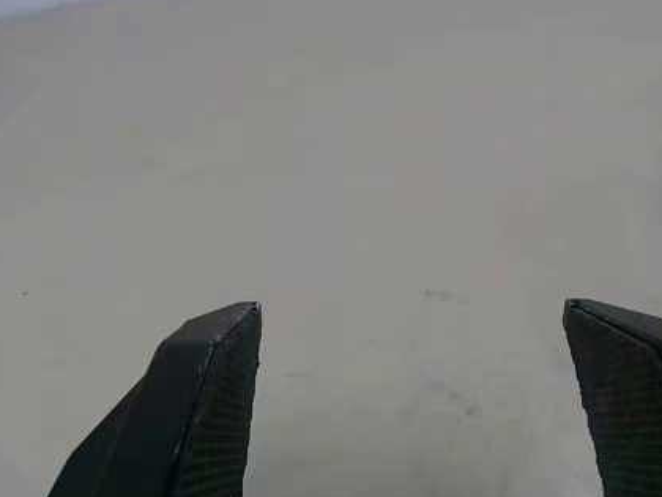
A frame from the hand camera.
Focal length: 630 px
Give me the range from the camera to the spot at pixel (431, 469). Give it in mm. Leave out the unit. 166
The spot at pixel (405, 330) and the spot at pixel (478, 478): which is further from the camera? spot at pixel (405, 330)
How far is the spot at pixel (350, 333) from where the picture was taken in mm? Leave out the unit. 206
